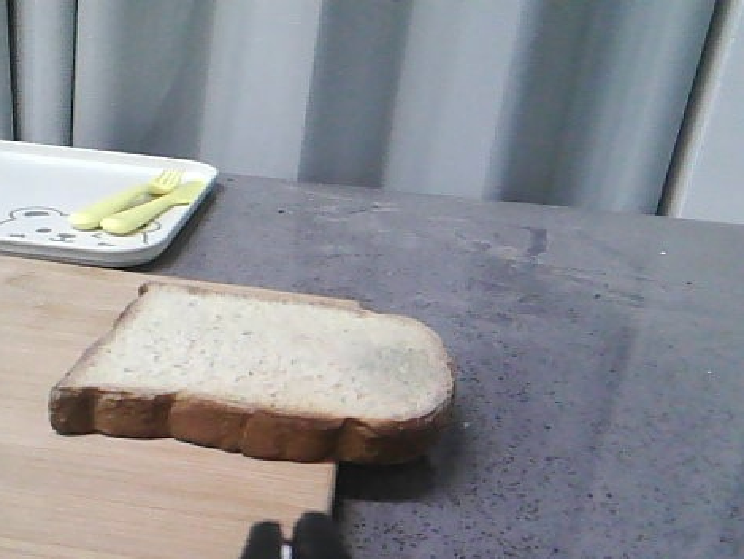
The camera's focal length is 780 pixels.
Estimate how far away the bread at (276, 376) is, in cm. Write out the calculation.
Actual span ≈ 13.5 cm
Endpoints: (86, 352), (451, 398)
Apparent span = sqrt((451 - 86)^2 + (398 - 352)^2) = 368 px
Depth = focal length * actual span / apparent span = 780 * 13.5 / 368 = 28.6 cm
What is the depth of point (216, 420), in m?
0.27
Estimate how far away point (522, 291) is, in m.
0.50
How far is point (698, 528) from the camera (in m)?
0.28
